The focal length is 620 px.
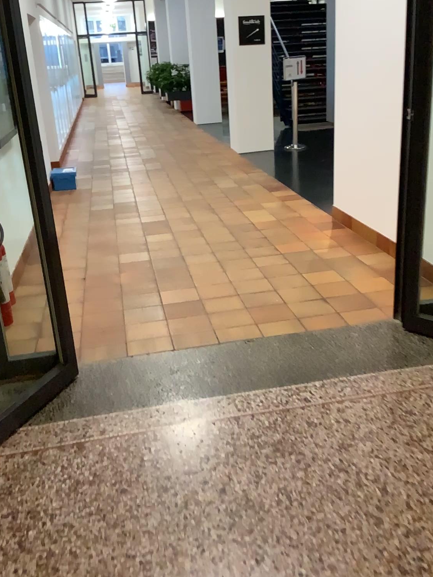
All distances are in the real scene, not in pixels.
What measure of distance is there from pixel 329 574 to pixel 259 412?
92 cm

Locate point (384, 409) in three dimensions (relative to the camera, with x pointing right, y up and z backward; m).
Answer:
(0.73, -0.53, -2.68)

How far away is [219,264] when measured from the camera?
15.0 ft

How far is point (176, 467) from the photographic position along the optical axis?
2.40 meters

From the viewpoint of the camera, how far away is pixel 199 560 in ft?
6.46

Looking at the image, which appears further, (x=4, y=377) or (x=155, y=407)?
(x=4, y=377)

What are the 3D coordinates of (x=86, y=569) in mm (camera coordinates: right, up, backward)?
(-406, -875, -1964)

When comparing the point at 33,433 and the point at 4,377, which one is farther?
the point at 4,377

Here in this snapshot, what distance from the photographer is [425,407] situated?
2.68m

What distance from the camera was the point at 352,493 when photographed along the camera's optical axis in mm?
2203

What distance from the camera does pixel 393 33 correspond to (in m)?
4.15

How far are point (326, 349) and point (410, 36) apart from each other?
5.23ft

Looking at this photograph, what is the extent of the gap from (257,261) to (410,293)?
1.53 m

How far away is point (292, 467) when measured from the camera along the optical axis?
7.74 ft

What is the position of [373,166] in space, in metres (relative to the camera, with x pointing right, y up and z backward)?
(1.20, 0.94, -4.70)

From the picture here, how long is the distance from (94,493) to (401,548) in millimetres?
1083

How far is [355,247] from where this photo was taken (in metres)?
4.75

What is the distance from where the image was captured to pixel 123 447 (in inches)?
100

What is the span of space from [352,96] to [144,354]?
274cm

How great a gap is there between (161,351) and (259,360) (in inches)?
21.3
